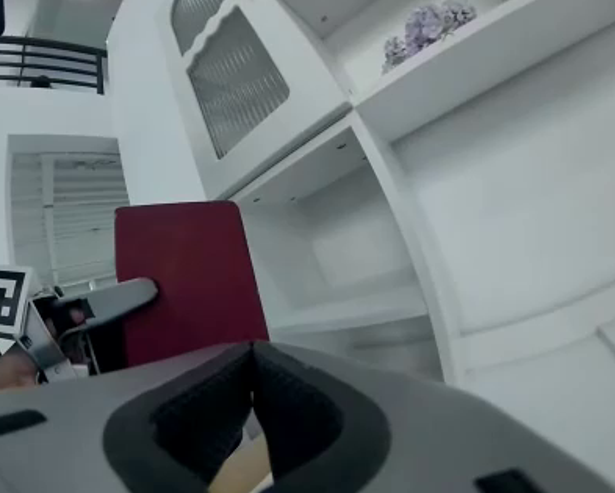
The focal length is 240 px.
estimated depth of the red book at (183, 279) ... 23.0 centimetres
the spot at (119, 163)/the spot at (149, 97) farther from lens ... The spot at (119, 163)
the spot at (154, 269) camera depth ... 21.8 centimetres
